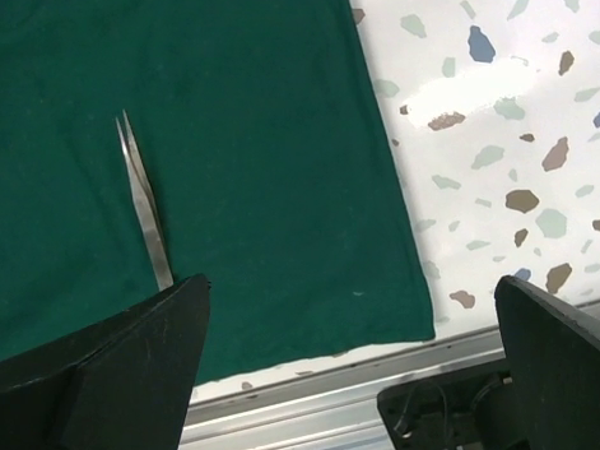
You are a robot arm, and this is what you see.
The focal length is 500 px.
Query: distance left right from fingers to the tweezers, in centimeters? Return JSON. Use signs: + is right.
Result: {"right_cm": -13.0}
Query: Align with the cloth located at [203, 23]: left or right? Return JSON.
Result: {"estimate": "left"}
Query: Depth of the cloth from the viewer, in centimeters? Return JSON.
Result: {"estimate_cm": 26.5}
